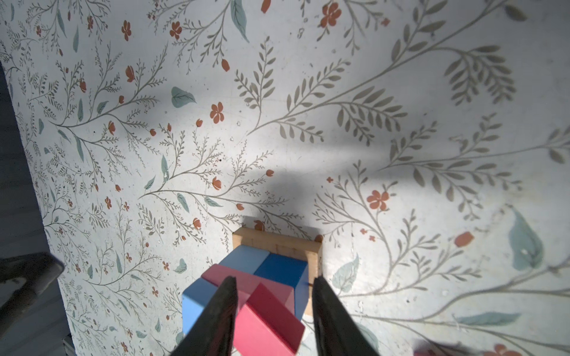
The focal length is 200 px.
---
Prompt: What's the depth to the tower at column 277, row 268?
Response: 14 cm

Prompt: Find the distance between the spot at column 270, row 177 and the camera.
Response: 16 cm

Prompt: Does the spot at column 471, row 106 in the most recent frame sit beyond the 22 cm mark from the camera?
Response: no

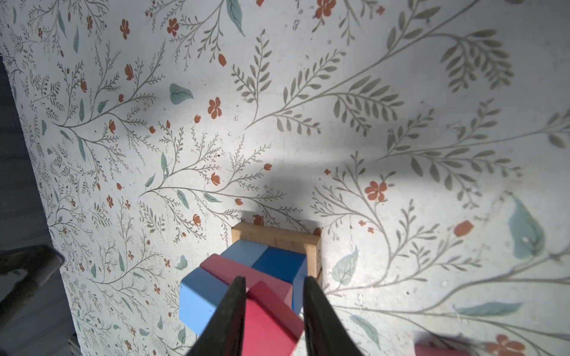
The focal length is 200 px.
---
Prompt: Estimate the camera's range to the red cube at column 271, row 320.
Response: 9 cm

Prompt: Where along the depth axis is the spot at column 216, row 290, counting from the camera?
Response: 11 cm

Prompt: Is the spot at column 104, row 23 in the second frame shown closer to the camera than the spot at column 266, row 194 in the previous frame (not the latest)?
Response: no

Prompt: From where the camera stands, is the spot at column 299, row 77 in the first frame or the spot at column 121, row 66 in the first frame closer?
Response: the spot at column 299, row 77 in the first frame

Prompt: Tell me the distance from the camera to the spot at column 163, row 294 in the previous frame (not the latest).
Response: 26 cm

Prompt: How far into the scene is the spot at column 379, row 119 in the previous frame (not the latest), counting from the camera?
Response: 12 cm

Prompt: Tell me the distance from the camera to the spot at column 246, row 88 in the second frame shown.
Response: 16 cm

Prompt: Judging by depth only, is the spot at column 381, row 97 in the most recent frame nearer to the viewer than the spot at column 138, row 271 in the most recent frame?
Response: yes

